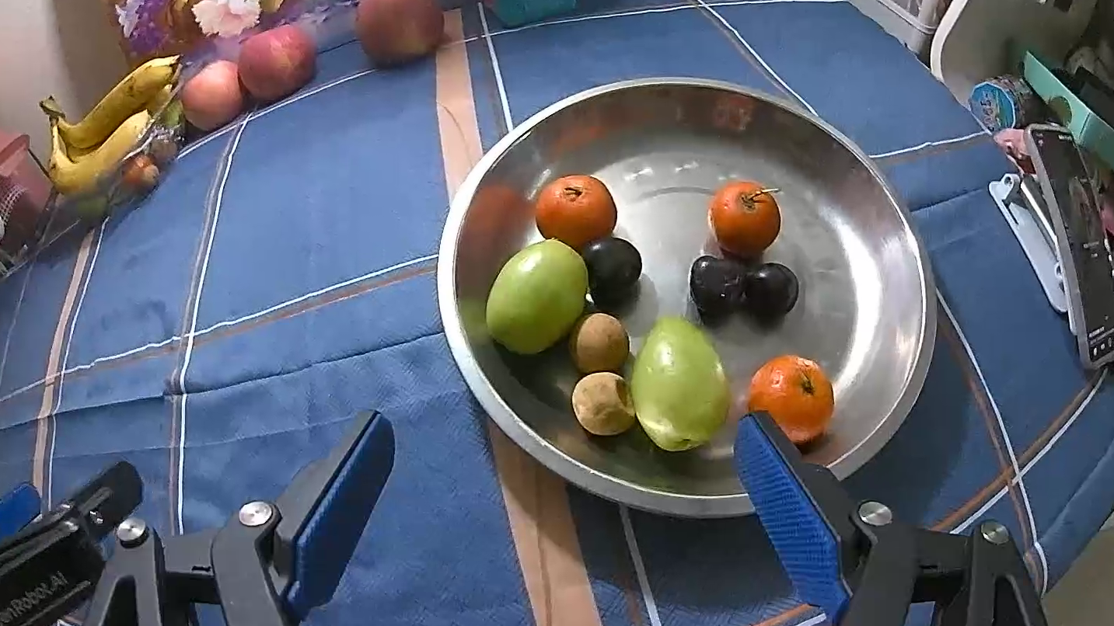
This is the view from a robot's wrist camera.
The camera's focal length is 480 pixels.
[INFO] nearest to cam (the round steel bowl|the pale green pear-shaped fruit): The pale green pear-shaped fruit
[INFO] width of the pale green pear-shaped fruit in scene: 0.04 m
